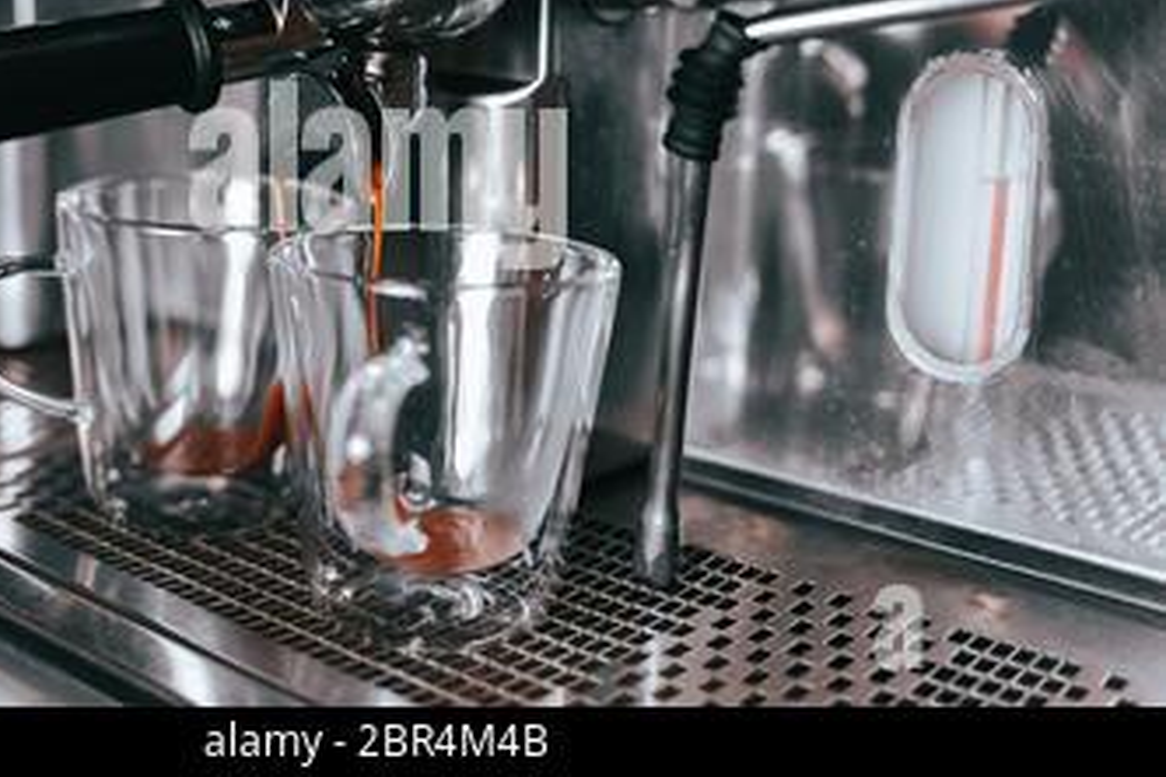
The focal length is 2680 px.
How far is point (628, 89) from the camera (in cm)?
66.8
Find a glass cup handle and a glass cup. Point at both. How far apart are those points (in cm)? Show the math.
Glass cup handle: at (372, 453), depth ≈ 55.1 cm
Glass cup: at (439, 418), depth ≈ 55.0 cm
Offset across the image ≈ 1.5 cm
Depth offset = 55.1 − 55.0 = 0.1 cm
Total distance = √(offset across the image² + depth offset²) = √(1.5² + 0.1²) = 1.5 cm
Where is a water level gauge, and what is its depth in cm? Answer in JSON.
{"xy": [968, 218], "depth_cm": 61.7}
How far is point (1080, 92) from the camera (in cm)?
59.5
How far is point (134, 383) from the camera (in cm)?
62.5
